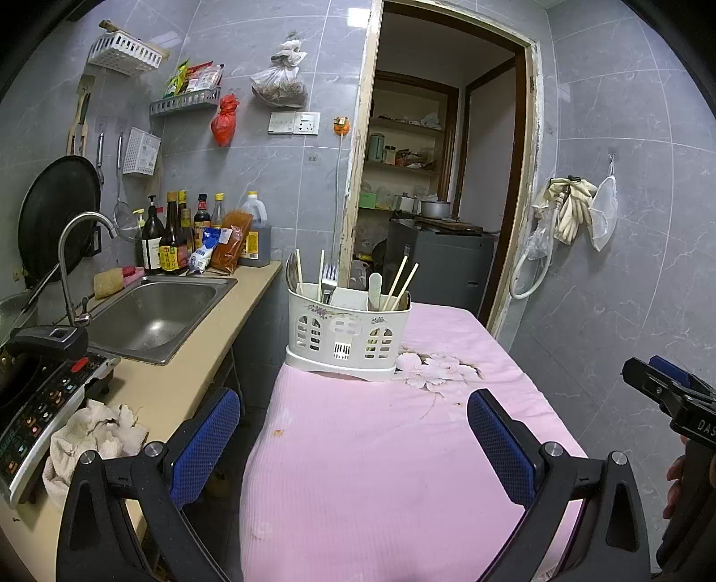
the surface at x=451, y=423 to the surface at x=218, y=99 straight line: 1129 mm
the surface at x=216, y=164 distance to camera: 794 mm
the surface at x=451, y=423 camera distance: 359 mm
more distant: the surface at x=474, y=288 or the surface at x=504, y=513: the surface at x=474, y=288
